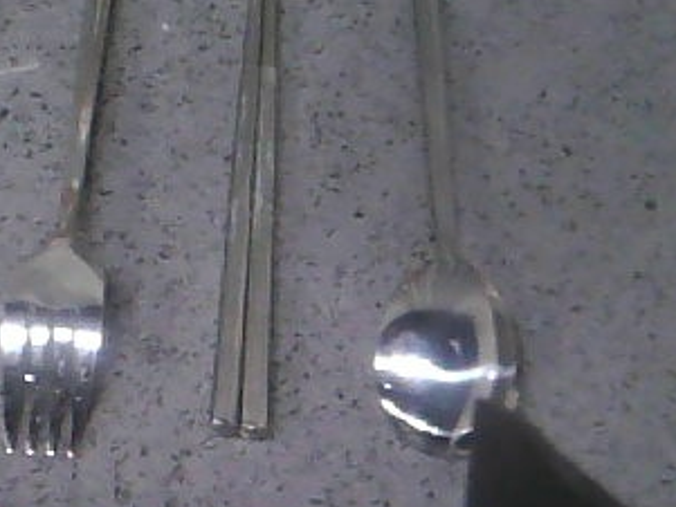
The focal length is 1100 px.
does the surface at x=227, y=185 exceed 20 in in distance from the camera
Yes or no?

No.

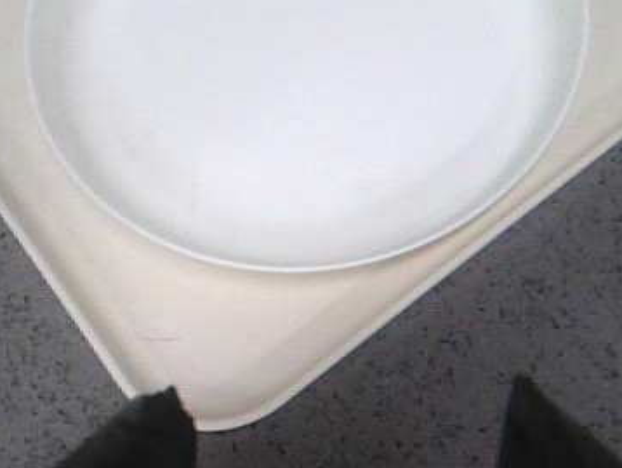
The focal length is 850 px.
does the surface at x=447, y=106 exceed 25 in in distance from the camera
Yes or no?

No.

